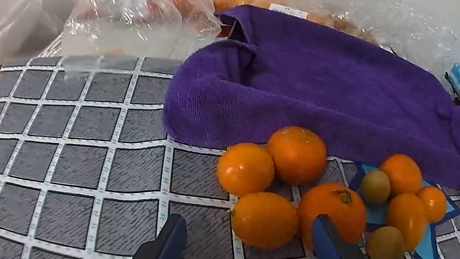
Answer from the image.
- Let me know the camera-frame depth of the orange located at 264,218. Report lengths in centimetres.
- 12.2 cm.
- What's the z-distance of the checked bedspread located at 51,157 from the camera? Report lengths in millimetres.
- 134 mm.
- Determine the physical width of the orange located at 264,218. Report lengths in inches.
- 1.4 in.
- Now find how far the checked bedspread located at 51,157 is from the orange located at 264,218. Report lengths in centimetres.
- 14.9 cm.
